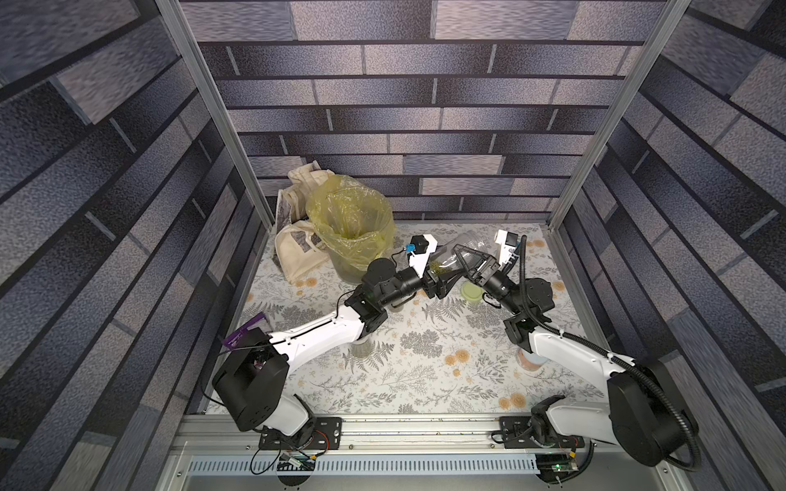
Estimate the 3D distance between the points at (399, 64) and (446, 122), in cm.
22.7
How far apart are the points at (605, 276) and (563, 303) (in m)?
0.15
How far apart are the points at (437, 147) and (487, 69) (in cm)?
27.3
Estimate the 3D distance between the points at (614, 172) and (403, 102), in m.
0.69
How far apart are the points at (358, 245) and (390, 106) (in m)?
0.45
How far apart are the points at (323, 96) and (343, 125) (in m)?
0.10
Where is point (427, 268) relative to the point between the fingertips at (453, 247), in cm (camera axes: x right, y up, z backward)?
-6.5, -4.7, 3.4
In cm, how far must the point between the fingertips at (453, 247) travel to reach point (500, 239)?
10.6
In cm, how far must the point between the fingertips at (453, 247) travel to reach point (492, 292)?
13.4
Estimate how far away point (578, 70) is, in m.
0.84
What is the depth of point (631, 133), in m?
0.86
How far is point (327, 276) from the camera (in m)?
1.07
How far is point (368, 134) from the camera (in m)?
0.98
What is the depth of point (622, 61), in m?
0.81
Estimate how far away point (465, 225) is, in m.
1.23
